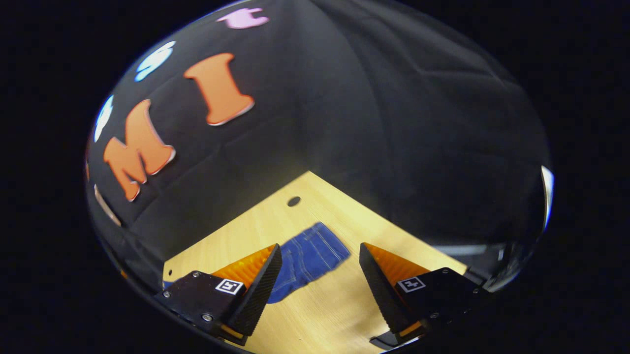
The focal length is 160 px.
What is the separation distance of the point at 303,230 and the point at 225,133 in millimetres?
421

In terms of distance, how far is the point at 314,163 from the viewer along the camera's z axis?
0.663 m

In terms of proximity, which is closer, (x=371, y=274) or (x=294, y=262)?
(x=371, y=274)

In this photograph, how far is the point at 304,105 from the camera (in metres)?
0.521

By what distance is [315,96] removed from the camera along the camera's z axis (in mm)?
502

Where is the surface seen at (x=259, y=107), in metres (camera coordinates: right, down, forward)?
(-0.189, -0.277, 0.452)

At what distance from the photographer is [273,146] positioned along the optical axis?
1.793 feet

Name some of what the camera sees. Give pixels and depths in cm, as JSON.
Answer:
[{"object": "jeans", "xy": [307, 260], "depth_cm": 30.2}]

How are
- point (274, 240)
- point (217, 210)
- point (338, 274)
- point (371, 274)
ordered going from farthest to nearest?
point (217, 210) → point (274, 240) → point (338, 274) → point (371, 274)

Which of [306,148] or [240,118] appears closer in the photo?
[240,118]

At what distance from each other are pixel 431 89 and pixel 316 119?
42.5 cm

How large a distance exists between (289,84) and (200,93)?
0.310 meters

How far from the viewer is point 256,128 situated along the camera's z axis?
0.485 meters

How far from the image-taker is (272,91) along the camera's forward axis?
442 mm

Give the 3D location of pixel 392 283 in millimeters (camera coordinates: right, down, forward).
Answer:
(48, 73, 69)

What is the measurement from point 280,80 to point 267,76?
48 mm

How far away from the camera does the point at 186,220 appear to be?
47.8cm

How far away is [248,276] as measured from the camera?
0.274 ft
